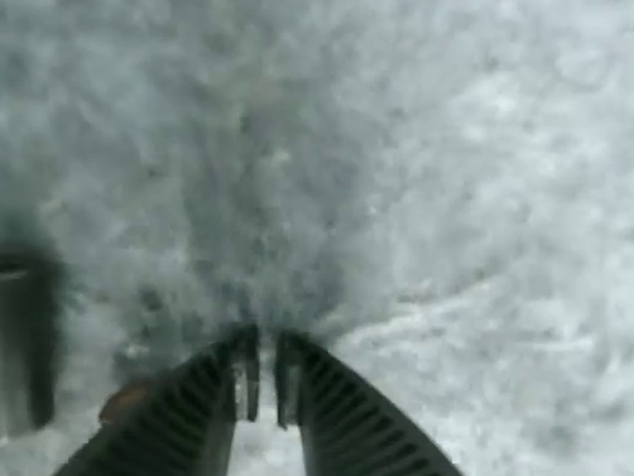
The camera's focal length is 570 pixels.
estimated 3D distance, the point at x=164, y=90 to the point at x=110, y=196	0.9 inches.
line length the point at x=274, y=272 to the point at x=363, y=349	1.0 inches.
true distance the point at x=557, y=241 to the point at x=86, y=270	3.8 inches.
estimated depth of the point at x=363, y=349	4.8 inches.
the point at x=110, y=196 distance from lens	4.4 inches.
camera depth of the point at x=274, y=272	4.6 inches.
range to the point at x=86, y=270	4.6 inches.
